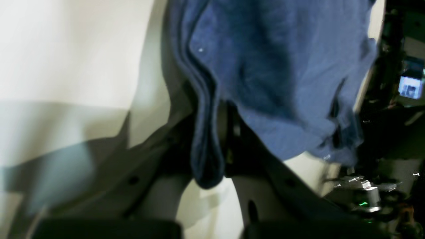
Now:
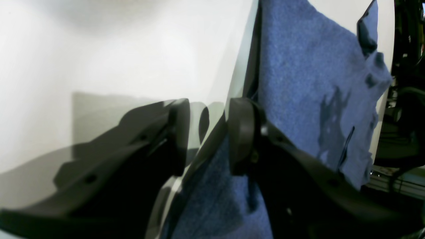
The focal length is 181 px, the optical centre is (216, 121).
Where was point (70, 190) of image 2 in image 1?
on the gripper
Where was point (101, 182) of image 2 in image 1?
on the gripper
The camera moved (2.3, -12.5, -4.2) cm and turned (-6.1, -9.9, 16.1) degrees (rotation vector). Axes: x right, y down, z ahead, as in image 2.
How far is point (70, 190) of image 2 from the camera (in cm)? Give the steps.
In image 1: it moves with the camera, so can't triangulate
Depth by eye ≈ 5.4 cm
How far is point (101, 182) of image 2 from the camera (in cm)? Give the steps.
In image 1: it moves with the camera, so can't triangulate
Depth by eye ≈ 5.7 cm
